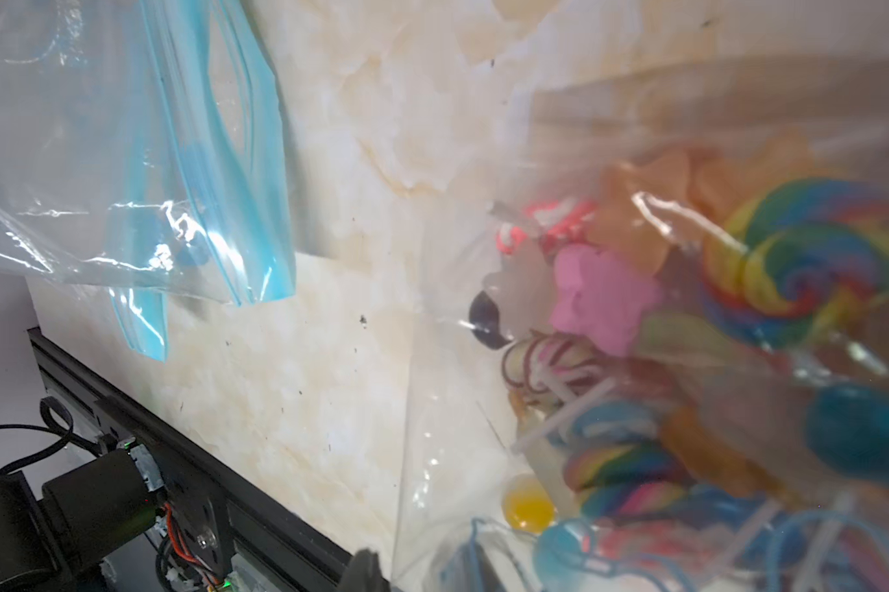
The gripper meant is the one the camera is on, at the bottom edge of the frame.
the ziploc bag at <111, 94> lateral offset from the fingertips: Left: 12.6 cm.
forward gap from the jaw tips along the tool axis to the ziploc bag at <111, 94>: 13.2 cm.
